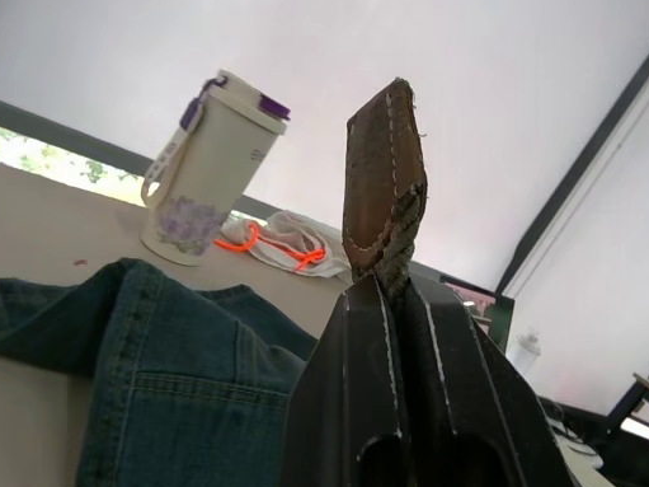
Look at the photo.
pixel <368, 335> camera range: 7.0 cm.
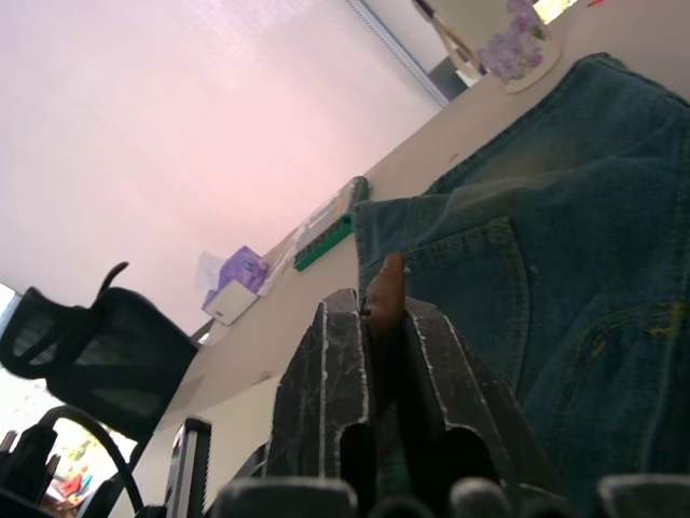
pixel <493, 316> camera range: 26.0 cm.
